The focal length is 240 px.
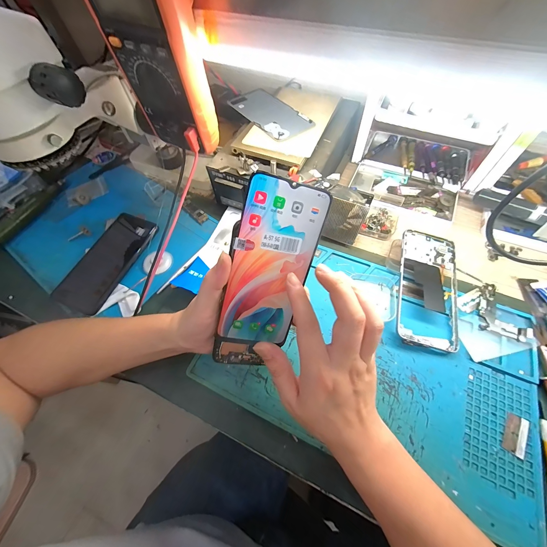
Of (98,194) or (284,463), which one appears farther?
(98,194)

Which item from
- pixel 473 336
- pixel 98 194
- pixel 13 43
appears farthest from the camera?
pixel 98 194

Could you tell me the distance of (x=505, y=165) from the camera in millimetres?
384

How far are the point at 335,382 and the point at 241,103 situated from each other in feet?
1.501

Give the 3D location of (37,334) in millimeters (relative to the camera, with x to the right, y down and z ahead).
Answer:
(-265, 68, 274)

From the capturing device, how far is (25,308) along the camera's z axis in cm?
37.2

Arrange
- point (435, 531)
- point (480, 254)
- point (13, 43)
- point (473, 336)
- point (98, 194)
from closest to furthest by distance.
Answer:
point (435, 531) → point (13, 43) → point (473, 336) → point (480, 254) → point (98, 194)

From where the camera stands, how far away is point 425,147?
48.7cm

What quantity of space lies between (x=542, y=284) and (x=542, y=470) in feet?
0.756

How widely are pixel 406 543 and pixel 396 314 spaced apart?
209mm

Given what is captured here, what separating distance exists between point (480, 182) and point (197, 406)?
0.556 metres

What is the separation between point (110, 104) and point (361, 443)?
0.476 m

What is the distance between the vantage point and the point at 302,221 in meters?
0.211

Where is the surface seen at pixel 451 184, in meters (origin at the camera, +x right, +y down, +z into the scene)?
(0.306, -0.153, 0.421)

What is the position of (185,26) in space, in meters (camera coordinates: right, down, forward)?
(-0.074, -0.207, 0.205)

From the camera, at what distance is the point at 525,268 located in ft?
1.176

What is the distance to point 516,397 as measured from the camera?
0.277 m

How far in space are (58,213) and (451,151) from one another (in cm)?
76.1

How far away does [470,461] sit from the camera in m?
0.250

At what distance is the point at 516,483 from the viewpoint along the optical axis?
24.0 centimetres

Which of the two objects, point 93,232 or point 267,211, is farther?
point 93,232

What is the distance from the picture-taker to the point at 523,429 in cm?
26.1
